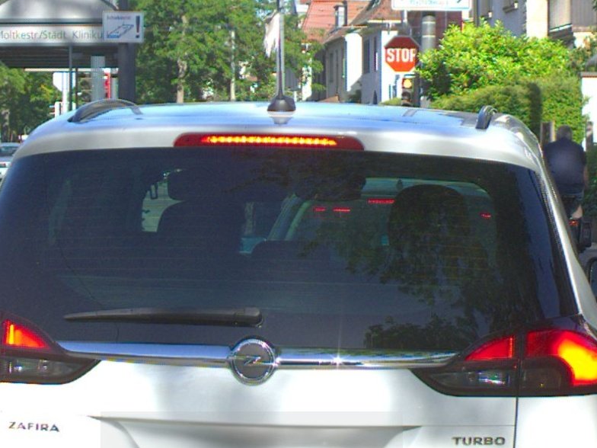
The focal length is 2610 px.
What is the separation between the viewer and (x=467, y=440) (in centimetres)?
598

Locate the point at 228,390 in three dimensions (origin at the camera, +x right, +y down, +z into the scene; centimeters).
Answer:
(-16, 38, 595)

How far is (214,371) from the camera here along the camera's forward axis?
5.97m

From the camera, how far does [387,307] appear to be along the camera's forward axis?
599 cm

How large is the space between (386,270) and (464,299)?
21 centimetres

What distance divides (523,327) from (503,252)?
19cm

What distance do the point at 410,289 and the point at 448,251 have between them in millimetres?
124

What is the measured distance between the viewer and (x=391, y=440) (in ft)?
19.6

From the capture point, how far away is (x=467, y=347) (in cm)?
613

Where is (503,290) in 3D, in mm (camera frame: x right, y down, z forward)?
(474, 152, 6030)

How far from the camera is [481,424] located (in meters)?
5.94

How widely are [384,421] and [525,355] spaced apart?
13.9 inches

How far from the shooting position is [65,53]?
3537cm

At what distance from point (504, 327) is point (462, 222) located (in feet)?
0.84

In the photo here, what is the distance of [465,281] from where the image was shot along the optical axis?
19.8 ft

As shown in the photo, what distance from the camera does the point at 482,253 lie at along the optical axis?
6162 millimetres

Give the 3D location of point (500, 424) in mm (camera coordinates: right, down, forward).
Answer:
(459, 451, 5944)

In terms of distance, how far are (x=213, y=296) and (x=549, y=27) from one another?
202 ft
